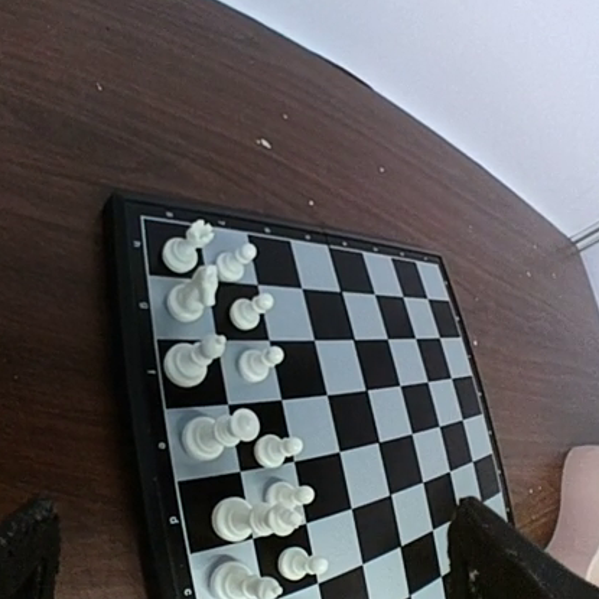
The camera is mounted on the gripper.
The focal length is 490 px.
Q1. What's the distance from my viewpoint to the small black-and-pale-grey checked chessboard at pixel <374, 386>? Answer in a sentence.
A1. From the lens, the small black-and-pale-grey checked chessboard is about 279 mm away.

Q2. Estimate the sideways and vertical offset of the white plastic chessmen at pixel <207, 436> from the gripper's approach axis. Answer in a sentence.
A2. To center the white plastic chessmen at pixel <207, 436> on the tool axis, the gripper moves 20 mm to the left and 54 mm down.

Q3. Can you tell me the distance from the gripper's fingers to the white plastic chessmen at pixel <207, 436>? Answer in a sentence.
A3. Measured from the fingertips, the white plastic chessmen at pixel <207, 436> is 105 mm away.

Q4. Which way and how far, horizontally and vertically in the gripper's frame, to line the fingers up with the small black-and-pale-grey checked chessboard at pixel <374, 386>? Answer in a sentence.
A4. Aligning the claw with the small black-and-pale-grey checked chessboard at pixel <374, 386> in the gripper's frame takes 71 mm to the right and 86 mm down.

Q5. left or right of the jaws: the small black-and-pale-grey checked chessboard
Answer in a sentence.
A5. The small black-and-pale-grey checked chessboard is positioned to the gripper's right.

